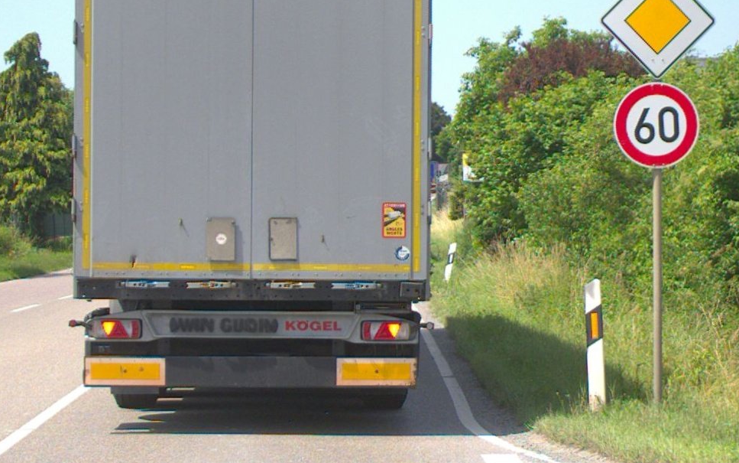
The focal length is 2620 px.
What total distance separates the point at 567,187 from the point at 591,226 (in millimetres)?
866

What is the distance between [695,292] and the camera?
34.6 m

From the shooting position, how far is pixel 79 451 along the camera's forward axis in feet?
57.2

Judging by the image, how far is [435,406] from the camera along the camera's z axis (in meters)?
21.5

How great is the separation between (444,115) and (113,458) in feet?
11.1

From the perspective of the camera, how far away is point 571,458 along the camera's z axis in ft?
56.1

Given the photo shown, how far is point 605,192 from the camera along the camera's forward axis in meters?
42.5

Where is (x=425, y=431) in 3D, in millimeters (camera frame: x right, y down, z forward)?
(408, 1446, 19102)

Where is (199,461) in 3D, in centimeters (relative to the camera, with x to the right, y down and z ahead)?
(-110, 148, 1694)

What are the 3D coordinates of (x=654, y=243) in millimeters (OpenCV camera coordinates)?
(4522, 191, 41628)

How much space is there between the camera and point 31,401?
2186cm

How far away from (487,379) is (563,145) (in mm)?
31449

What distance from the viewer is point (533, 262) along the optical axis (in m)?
52.6

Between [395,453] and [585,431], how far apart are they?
131 centimetres

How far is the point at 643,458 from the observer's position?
54.3 feet

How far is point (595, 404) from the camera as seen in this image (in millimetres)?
18941

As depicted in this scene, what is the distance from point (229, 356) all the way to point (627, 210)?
28757 millimetres

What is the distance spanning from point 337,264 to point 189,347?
50.9 inches
